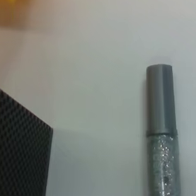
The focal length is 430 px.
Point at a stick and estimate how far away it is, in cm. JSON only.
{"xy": [163, 194], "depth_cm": 18.9}
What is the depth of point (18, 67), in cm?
21.8
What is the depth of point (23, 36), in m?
0.220
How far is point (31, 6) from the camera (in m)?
0.222
